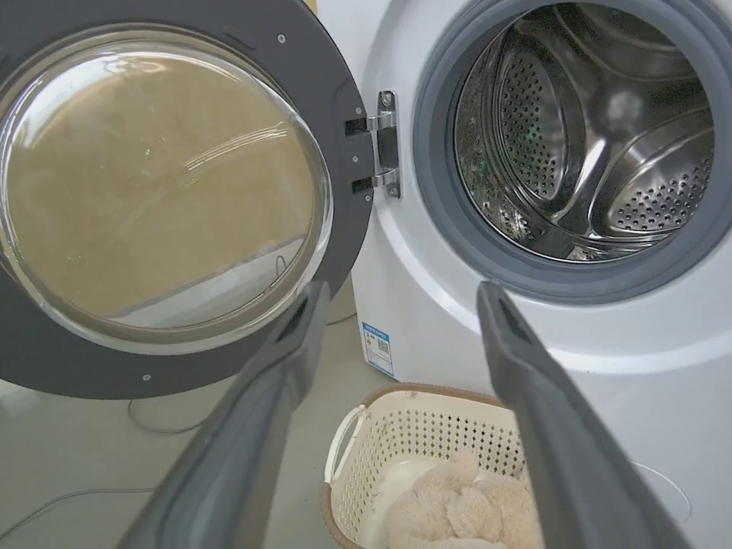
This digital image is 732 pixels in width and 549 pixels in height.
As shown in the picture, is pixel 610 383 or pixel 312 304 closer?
pixel 312 304

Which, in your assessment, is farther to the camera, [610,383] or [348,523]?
[348,523]

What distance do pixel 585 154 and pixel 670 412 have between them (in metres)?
0.482

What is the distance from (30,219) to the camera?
318mm

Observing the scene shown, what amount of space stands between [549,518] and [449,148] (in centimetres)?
47.5

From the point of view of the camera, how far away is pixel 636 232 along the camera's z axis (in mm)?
658

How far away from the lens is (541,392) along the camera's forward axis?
2.83 inches

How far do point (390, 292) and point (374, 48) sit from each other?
34.8 cm

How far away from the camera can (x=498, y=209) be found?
73.7 cm

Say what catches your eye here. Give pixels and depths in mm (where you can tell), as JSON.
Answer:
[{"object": "drum", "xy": [588, 136], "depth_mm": 644}, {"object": "thin cable", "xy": [61, 499]}, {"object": "door", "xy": [139, 190], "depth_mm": 348}]

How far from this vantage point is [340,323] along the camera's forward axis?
953 mm

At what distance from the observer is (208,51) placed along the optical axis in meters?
0.337

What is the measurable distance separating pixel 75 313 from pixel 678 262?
0.566 m

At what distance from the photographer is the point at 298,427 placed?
0.703 meters

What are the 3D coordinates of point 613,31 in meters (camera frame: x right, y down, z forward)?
(0.389, -0.384, 0.542)

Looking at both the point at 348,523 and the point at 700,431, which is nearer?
the point at 700,431

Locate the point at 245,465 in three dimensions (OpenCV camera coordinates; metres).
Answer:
(-0.020, 0.031, 0.062)

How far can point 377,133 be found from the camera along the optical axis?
1.564 ft
